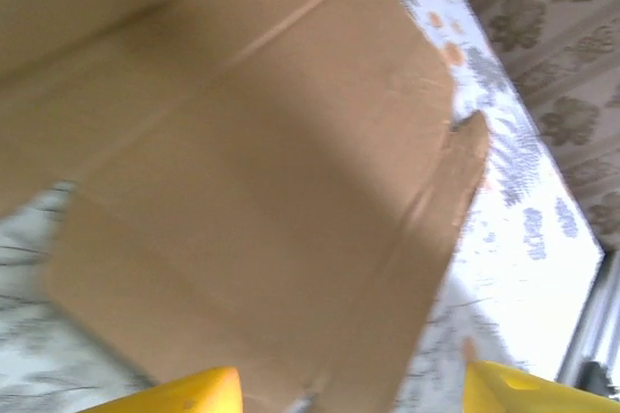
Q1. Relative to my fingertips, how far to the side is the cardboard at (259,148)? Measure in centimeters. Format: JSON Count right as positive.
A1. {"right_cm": -5.4}

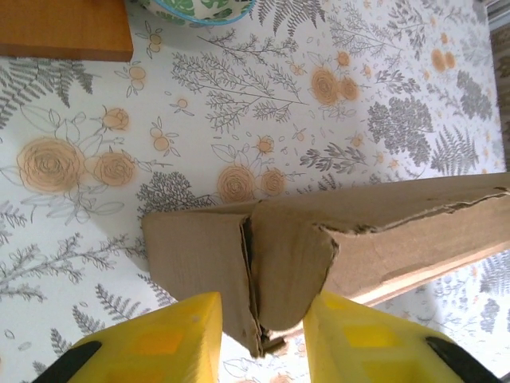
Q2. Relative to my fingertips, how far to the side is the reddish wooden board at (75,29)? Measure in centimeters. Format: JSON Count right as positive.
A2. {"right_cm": -13.2}

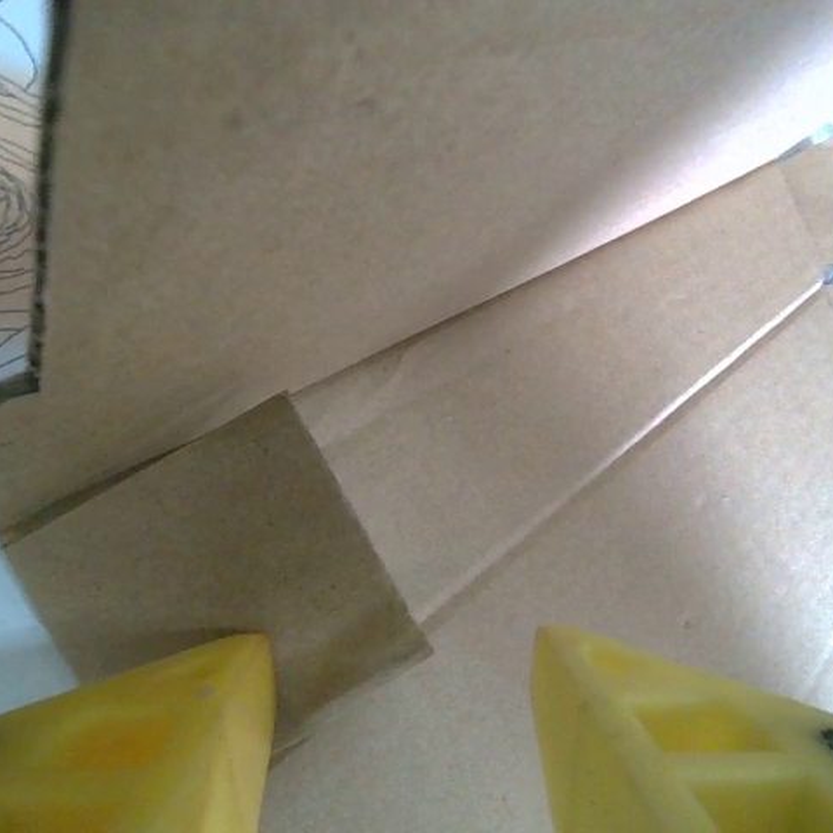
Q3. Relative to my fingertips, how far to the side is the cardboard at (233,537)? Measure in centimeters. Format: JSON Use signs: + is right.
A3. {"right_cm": -2.7}

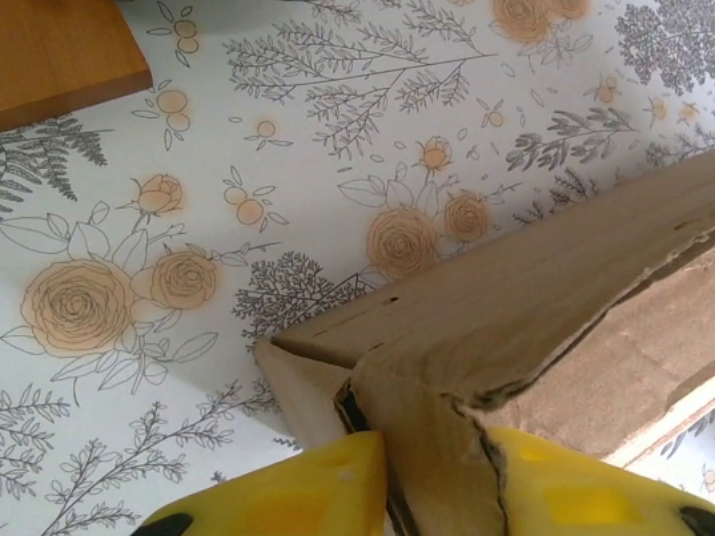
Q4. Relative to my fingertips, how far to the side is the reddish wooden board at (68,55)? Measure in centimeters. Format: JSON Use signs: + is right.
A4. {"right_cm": -14.8}

